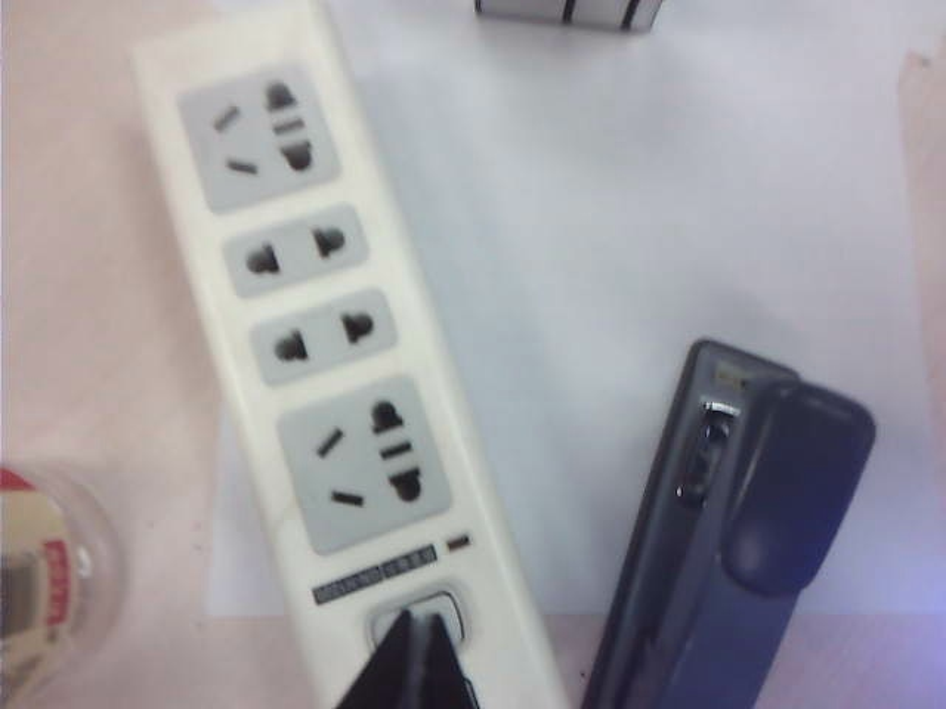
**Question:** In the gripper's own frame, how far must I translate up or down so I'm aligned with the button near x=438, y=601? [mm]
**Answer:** The gripper should go 45 mm down.

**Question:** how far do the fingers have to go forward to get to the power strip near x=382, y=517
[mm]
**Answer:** 55 mm ahead.

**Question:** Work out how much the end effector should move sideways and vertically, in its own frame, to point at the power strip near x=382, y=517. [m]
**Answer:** You'd move 0.016 m left and 0.030 m down.

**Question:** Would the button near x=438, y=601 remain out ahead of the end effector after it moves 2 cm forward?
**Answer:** yes

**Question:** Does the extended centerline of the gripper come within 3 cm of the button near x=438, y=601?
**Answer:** no

